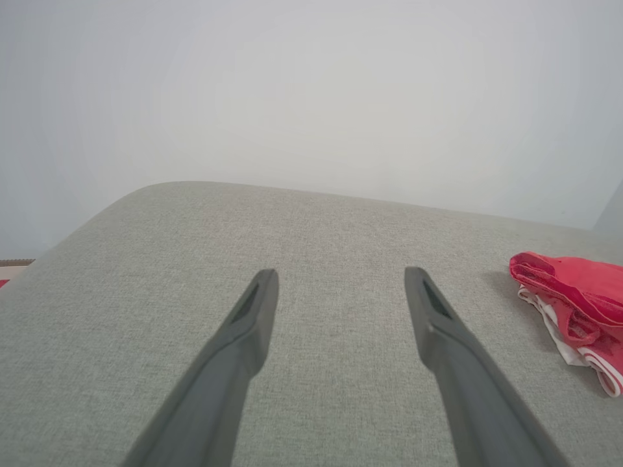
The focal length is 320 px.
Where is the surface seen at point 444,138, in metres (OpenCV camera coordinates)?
(0.284, -0.206, 0.644)

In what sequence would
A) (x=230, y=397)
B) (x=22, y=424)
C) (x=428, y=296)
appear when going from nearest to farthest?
1. (x=230, y=397)
2. (x=428, y=296)
3. (x=22, y=424)

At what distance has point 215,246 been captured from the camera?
36.7 centimetres

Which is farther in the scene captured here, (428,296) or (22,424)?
(22,424)

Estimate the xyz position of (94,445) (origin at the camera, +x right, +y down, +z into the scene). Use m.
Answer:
(-0.127, 0.125, 0.195)

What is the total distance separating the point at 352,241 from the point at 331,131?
36.2 centimetres

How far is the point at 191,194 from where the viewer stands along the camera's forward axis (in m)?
0.493

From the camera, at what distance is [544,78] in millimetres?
563

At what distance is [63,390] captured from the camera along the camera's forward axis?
0.222 m

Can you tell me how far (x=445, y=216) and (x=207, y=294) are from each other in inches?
13.86

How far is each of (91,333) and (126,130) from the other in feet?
1.886

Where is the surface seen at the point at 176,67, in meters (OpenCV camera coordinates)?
(-0.262, -0.324, 0.622)

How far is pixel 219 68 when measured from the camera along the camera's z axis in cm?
61.6

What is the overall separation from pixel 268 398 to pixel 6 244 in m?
1.031

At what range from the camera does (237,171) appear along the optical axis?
28.69 inches

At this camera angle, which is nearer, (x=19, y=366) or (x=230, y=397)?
(x=230, y=397)

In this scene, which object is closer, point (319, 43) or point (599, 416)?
point (599, 416)

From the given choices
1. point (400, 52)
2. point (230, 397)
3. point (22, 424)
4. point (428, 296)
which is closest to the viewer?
point (230, 397)

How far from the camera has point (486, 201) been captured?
710mm

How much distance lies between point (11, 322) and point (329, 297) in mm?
265

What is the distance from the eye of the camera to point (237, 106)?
0.652 metres

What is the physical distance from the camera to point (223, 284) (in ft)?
1.020

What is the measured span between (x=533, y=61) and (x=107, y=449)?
80.1cm
